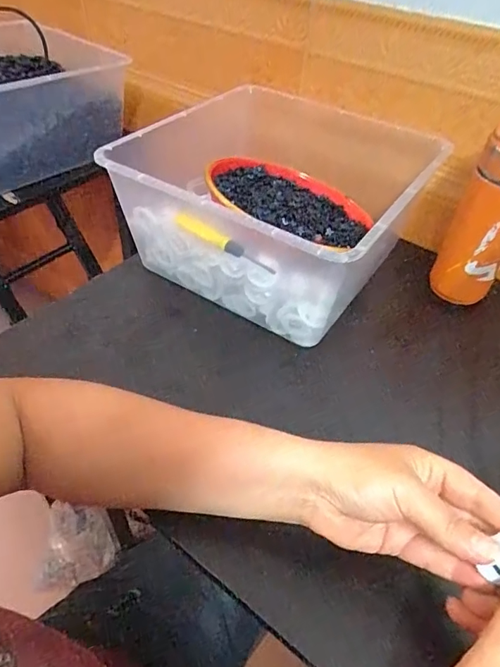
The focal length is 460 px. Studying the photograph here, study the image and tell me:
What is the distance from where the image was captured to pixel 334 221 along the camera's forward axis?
1.935 ft

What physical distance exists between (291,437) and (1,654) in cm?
19.5

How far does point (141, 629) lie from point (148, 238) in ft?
1.33

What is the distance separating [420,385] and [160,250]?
333 mm

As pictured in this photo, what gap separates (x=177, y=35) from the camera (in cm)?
76.3

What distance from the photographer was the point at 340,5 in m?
0.56

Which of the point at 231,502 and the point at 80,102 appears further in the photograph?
the point at 80,102

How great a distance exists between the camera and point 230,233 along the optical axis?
0.45 m

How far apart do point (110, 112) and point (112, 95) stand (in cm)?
2.4

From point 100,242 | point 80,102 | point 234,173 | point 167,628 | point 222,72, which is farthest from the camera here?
point 100,242

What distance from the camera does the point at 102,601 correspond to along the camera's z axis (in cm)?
48.0

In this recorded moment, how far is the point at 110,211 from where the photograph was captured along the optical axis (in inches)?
36.00

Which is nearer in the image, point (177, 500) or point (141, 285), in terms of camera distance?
point (177, 500)

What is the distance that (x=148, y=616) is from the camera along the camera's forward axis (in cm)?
46.8

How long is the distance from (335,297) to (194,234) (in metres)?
0.16

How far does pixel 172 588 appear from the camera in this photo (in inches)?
19.05

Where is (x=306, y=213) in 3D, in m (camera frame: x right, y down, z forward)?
(0.070, -0.148, 0.573)

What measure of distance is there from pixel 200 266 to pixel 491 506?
34.6 cm

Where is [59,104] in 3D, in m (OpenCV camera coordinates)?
(-0.274, -0.329, 0.668)

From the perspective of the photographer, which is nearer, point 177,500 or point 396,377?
point 177,500

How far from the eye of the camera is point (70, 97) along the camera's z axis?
0.67 metres

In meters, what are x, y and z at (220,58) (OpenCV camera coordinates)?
(-0.052, -0.489, 0.824)

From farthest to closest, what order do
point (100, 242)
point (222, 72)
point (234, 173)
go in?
point (100, 242) > point (222, 72) > point (234, 173)
